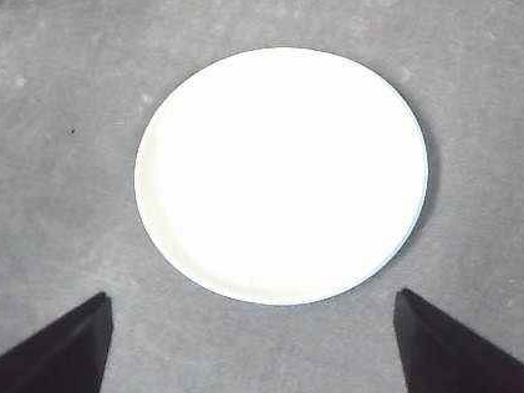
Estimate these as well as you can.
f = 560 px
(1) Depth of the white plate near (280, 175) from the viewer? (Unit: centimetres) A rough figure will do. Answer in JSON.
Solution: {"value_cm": 42}
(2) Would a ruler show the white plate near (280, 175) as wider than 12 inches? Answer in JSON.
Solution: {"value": false}
